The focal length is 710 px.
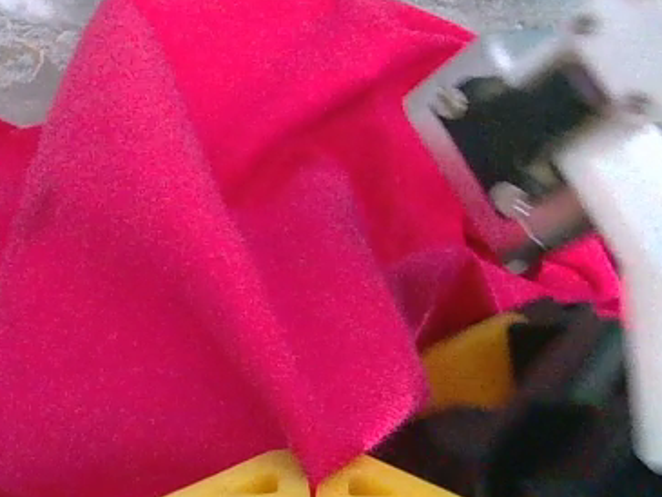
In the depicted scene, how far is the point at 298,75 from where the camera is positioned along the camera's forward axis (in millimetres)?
245

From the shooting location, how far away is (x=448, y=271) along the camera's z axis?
0.212 meters

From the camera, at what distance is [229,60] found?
0.243m

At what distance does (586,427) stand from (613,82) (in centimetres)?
5.6

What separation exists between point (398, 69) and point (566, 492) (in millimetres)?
183

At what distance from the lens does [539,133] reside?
0.117 metres

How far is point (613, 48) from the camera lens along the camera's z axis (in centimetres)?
10.9

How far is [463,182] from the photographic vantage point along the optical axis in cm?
12.7

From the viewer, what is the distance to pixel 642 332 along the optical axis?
0.368ft

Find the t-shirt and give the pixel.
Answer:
(165,224)

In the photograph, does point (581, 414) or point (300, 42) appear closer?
point (581, 414)

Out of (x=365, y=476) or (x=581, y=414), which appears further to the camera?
(x=581, y=414)

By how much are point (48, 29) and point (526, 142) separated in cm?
20.3

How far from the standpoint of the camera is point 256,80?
0.799 ft

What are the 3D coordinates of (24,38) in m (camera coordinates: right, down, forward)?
(-0.111, -0.076, 0.250)

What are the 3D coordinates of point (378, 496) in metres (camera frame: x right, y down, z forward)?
(0.005, 0.027, 0.078)

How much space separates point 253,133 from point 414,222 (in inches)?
2.46

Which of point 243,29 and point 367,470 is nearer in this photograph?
point 367,470
